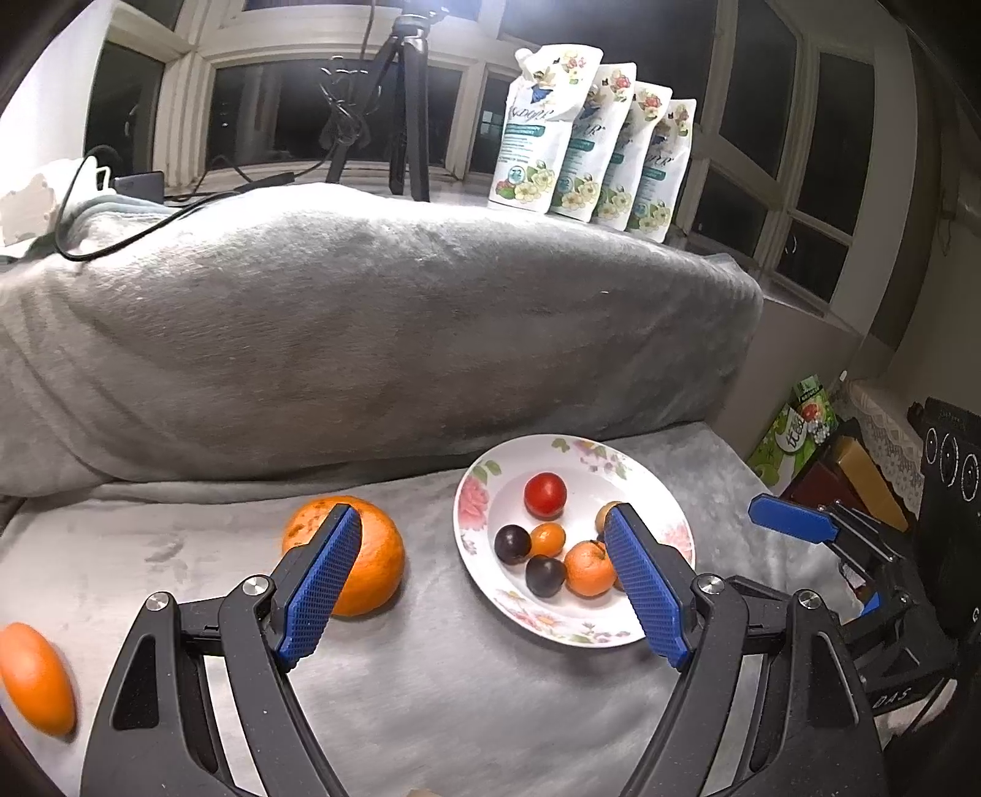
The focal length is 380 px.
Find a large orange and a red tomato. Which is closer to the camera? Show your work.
Large orange: pixel (376, 574), depth ≈ 17.8 cm
Red tomato: pixel (543, 491), depth ≈ 26.5 cm
Depths: 17.8 < 26.5
Closer: large orange
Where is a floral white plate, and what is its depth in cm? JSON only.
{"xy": [598, 474], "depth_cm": 30.1}
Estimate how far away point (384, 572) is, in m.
0.182
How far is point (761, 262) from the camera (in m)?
1.407
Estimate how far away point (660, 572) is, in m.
0.080
